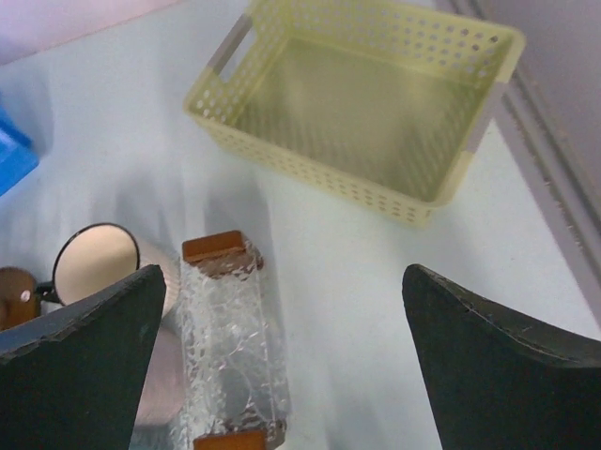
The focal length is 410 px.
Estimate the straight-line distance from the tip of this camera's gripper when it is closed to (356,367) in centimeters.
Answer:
26.7

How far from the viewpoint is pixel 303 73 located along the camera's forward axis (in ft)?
1.669

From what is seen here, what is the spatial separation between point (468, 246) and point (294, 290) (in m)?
0.178

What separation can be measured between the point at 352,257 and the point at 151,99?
0.350m

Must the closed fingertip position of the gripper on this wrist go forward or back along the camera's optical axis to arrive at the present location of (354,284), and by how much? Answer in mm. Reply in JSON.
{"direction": "forward", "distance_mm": 260}

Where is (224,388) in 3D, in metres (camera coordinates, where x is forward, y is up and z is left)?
(0.394, -0.162, 0.075)

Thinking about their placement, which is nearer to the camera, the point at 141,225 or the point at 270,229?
the point at 270,229

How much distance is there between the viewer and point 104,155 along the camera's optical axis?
0.521 meters

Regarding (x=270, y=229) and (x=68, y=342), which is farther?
(x=270, y=229)

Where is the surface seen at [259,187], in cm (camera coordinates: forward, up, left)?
(46.5, 4.3, 4.8)

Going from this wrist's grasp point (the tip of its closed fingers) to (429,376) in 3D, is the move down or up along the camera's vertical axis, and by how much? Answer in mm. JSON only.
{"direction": "down", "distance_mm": 29}

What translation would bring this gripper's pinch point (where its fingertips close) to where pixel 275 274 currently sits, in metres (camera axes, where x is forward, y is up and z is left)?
(0.277, -0.034, 0.020)

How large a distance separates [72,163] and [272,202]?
0.950ft

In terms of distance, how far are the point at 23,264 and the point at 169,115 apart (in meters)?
0.263

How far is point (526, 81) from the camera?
0.487 metres

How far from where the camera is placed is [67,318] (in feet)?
0.299

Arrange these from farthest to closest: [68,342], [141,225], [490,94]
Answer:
1. [141,225]
2. [490,94]
3. [68,342]

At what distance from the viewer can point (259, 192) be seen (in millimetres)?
463

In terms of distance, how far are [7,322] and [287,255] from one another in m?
0.323

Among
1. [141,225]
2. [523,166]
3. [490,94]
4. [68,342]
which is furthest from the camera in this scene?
[141,225]

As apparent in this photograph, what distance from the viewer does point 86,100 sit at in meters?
0.563

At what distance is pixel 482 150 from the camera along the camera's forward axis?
0.435 metres

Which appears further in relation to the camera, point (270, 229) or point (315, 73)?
point (315, 73)

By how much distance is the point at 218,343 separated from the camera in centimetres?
41.1

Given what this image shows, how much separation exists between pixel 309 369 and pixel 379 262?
0.414ft

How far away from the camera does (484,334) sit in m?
0.091

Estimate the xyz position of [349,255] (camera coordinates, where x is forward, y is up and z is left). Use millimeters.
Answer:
(420, -32, -50)
